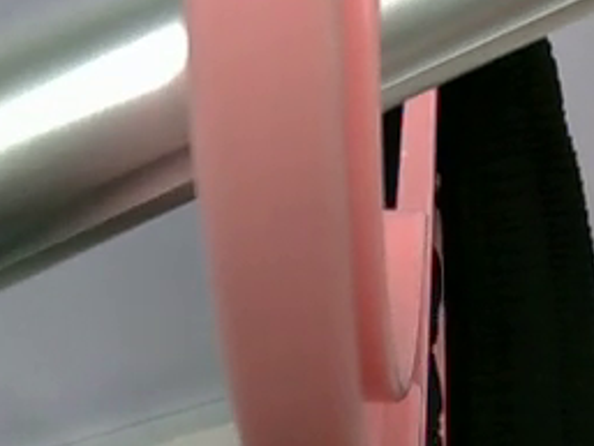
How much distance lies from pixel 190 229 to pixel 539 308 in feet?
1.302

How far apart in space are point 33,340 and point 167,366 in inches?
3.63

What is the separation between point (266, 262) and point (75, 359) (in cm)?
57.5

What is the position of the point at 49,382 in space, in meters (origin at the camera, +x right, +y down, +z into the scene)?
(-0.163, 0.107, 0.617)

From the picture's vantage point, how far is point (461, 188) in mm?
159

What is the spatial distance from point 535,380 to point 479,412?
1.2cm

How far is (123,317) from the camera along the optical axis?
0.583 meters

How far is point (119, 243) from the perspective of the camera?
53.3 cm

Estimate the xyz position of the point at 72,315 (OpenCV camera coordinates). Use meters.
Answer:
(-0.136, 0.058, 0.572)

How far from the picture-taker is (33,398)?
627 millimetres

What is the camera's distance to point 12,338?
57.7 centimetres

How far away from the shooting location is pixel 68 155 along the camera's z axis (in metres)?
0.073

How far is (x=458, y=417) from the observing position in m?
0.147

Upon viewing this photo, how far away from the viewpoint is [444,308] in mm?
154

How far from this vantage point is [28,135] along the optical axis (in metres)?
0.072

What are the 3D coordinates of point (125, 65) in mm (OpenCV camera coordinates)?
(-13, -11, 72)

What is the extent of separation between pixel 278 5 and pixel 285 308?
0.058 ft
